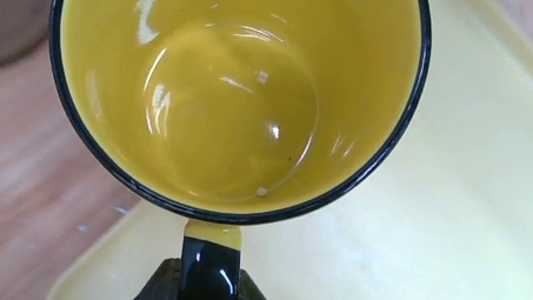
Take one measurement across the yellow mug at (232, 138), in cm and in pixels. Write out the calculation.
Actual size ≈ 7.2 cm
Opposite edges: (81, 138), (399, 138)
Apparent size = 399 − 81 = 318 px
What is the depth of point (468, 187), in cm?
26.2
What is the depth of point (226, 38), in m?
0.155
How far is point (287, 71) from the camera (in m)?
0.157
